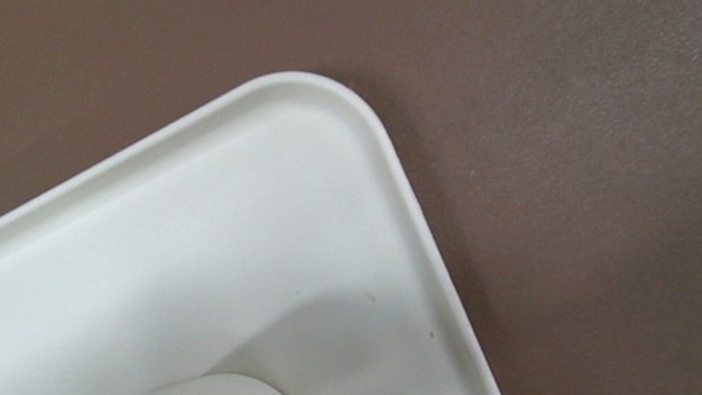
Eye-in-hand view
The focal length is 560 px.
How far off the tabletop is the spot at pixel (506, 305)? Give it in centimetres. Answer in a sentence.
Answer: The spot at pixel (506, 305) is 0.0 centimeters above the tabletop.
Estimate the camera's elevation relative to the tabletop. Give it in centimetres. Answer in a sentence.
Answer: The camera is 18.1 centimeters above the tabletop.
